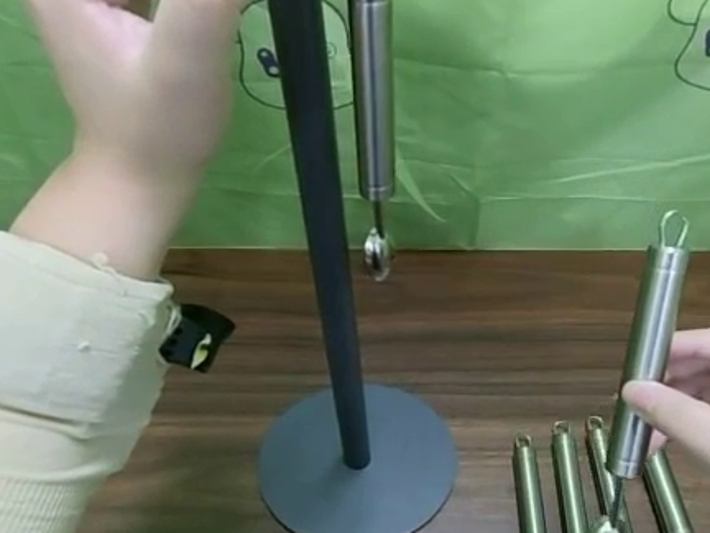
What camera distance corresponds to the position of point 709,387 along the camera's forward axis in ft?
1.017

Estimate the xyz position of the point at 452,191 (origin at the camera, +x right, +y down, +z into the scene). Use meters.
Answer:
(0.081, -0.068, 0.629)

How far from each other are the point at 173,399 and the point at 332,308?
0.235 metres

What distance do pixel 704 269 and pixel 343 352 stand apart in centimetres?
39.4

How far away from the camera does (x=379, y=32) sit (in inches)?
10.47

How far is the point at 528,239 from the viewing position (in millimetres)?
691

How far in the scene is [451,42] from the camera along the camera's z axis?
0.515m

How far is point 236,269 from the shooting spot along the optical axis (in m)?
0.699

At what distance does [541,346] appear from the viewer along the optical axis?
0.613m

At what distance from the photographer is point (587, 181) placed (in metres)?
0.631

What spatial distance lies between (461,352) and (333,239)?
285 mm

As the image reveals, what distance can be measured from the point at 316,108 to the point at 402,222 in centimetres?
40.2

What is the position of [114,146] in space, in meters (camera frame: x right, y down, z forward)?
(-0.075, -0.041, 0.247)

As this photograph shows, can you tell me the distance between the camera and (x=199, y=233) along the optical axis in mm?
699

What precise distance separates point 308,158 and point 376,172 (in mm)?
29

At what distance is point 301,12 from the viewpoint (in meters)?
0.268

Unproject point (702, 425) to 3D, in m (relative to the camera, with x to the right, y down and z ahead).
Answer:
(0.123, 0.062, 0.260)

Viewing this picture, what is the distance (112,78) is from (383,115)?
0.102 metres
